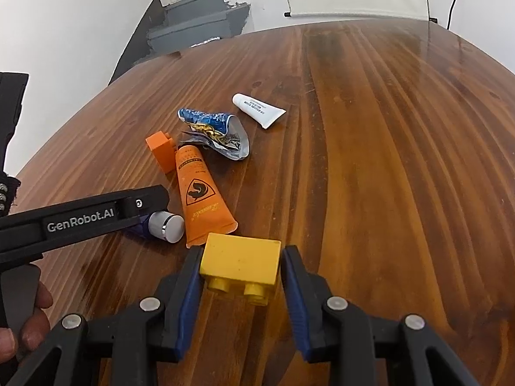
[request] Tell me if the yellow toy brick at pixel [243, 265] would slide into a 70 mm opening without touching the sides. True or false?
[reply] true
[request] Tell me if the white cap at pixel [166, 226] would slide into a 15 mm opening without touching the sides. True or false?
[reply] false
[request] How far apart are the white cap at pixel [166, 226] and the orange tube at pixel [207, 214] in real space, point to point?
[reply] 30 mm
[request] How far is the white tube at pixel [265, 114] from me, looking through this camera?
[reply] 271 mm
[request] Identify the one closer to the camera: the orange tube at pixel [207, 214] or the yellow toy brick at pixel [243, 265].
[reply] the yellow toy brick
